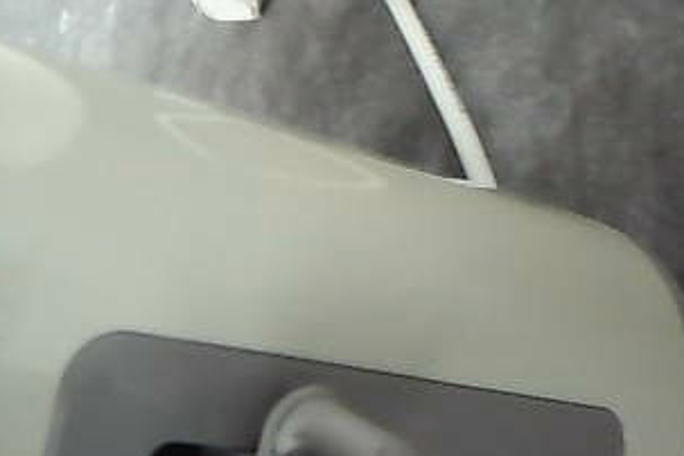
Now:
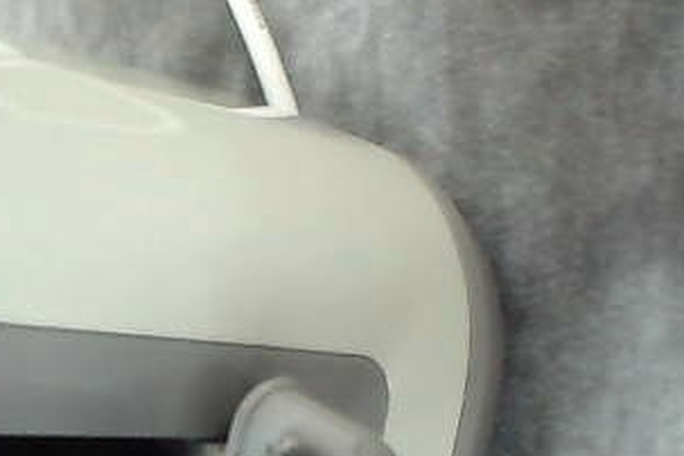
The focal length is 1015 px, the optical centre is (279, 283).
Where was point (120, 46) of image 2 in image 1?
[314, 126]
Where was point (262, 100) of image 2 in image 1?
[462, 175]
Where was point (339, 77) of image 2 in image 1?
[540, 157]
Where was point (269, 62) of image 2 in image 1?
[469, 141]
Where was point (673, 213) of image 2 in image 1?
out of view
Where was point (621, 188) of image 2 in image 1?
out of view
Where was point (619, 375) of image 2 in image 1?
out of view
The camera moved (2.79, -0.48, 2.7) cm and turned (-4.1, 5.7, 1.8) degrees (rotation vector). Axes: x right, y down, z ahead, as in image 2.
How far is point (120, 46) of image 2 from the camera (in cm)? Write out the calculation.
In image 1: (314, 126)
Lens distortion: small
With the camera's turn undone = (314, 126) rotated by (4.1, -5.7, -1.8) degrees = (206, 51)
Disparity in x = 206 - 120 = 86 px
Pixels from centre = 206 - 279 = -73 px
Depth = (focal length * move right - pixels from centre * move ahead) / disparity = (1015 * 2.79 - (-73) * 2.7) / 86 = (2831.85 - (-197.1)) / 86 = 3028.95 / 86 = 35.2 cm
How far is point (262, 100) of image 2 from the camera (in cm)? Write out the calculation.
In image 1: (462, 175)
Lens distortion: small
With the camera's turn undone = (462, 175) rotated by (4.1, -5.7, -1.8) degrees = (356, 99)
Disparity in x = 356 - 262 = 94 px
Pixels from centre = 356 - 279 = 77 px
Depth = (focal length * move right - pixels from centre * move ahead) / disparity = (1015 * 2.79 - 77 * 2.7) / 94 = (2831.85 - 207.9) / 94 = 2623.95 / 94 = 27.9 cm
